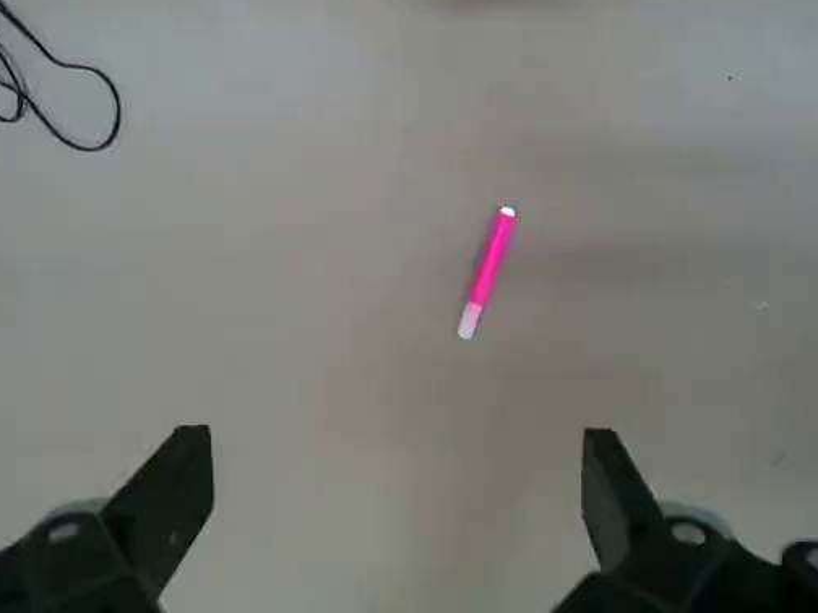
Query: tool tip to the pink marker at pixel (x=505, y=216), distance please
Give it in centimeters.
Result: approx. 44.4cm
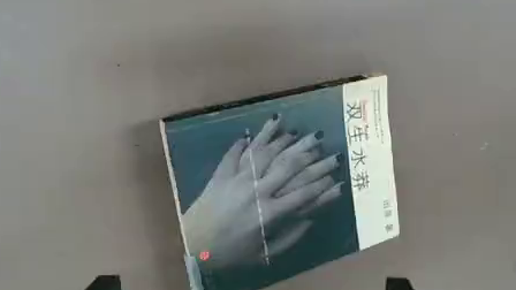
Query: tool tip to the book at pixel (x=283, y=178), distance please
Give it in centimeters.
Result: approx. 23.0cm
